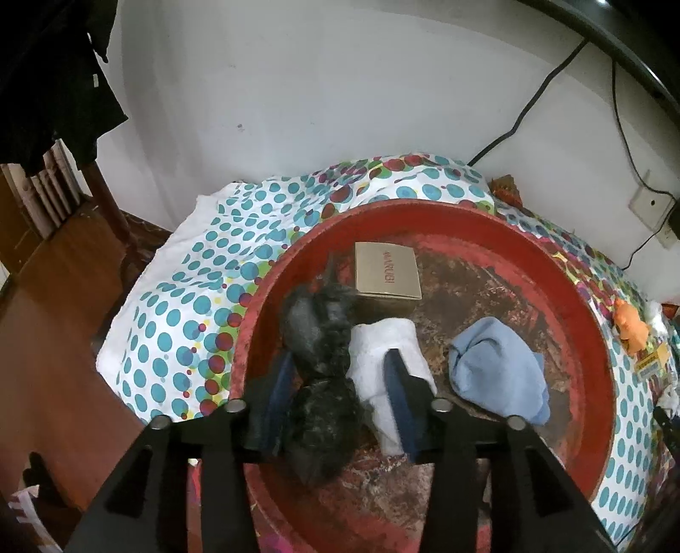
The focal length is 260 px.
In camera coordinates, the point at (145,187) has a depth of 77.0 centimeters.
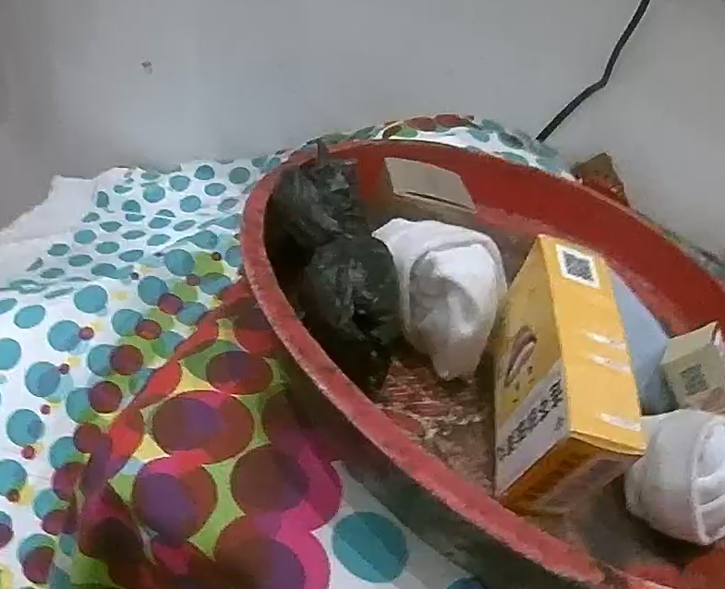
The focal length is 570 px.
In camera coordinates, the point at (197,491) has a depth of 15.9 centimeters.
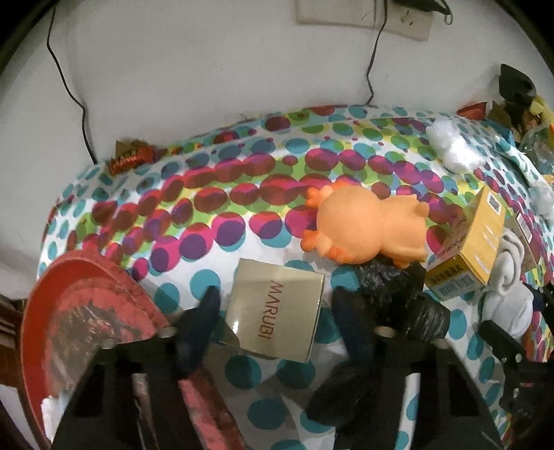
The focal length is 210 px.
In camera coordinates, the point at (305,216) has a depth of 16.2 centimeters.
